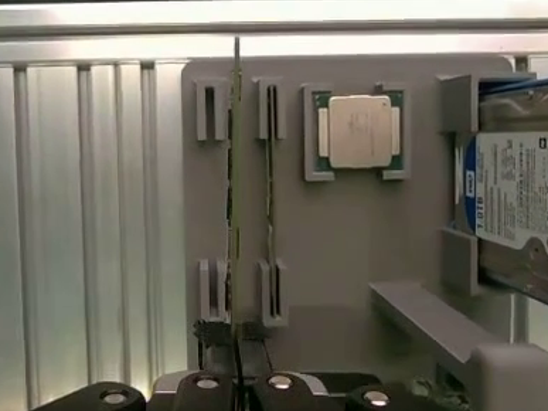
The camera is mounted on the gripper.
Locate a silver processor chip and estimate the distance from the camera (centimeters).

(358, 129), 33.8 cm

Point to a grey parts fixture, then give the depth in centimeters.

(337, 272), 36.0 cm

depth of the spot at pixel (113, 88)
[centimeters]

33.7 cm

